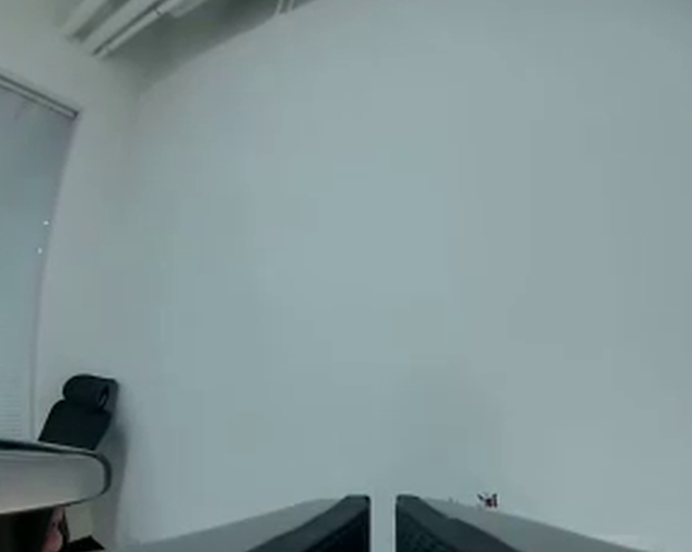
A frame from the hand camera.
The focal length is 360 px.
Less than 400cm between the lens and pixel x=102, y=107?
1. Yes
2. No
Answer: 1. Yes
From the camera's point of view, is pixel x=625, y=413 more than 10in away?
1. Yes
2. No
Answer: 1. Yes
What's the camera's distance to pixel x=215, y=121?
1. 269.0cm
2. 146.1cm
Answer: 2. 146.1cm
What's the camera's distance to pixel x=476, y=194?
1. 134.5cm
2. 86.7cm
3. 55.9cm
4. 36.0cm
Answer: 2. 86.7cm
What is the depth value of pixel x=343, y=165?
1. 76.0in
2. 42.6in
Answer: 2. 42.6in
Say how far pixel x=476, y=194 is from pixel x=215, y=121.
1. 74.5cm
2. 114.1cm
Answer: 2. 114.1cm
